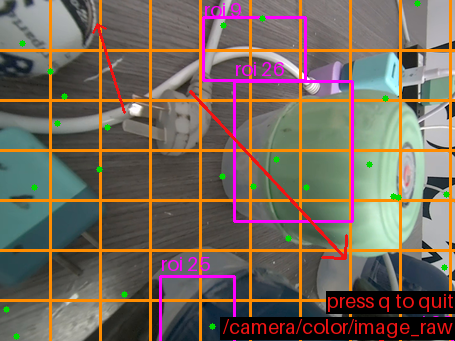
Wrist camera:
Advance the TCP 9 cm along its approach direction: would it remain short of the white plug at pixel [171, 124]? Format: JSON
{"value": false}

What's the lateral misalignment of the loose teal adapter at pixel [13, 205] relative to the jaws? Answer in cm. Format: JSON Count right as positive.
{"right_cm": -8.6}

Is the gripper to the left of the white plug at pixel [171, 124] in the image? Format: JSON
{"value": false}

